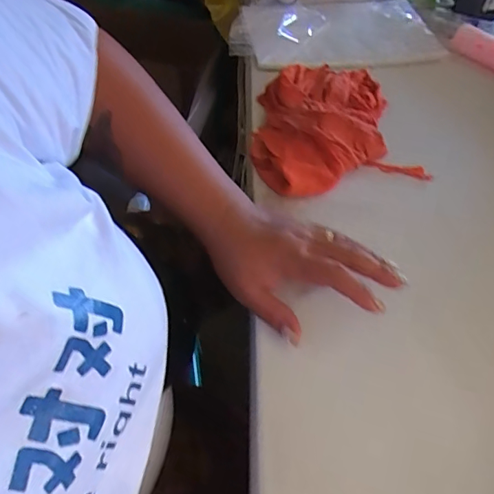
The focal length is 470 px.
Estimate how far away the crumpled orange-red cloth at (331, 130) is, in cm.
51.6
